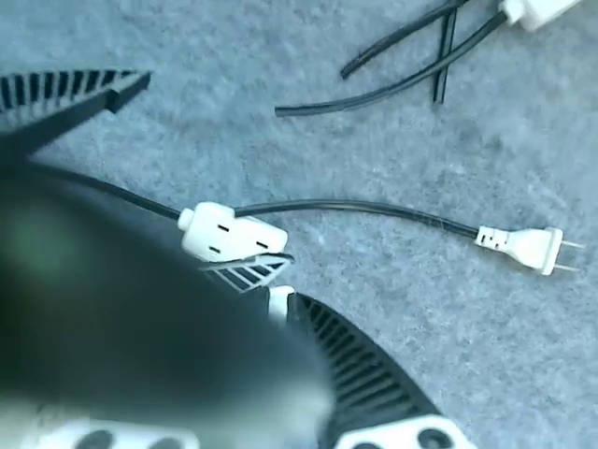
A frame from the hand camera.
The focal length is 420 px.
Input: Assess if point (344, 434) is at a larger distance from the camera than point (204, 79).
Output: No.
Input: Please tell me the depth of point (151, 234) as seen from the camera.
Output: ~234 millimetres.
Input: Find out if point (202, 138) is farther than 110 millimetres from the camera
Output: Yes.
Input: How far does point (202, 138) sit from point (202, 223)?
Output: ~47 millimetres.
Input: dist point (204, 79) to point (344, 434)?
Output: ~199 millimetres.
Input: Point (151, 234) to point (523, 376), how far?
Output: ~214 millimetres.
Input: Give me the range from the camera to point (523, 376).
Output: ~224 millimetres.
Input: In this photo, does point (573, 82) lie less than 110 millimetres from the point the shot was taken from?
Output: No.
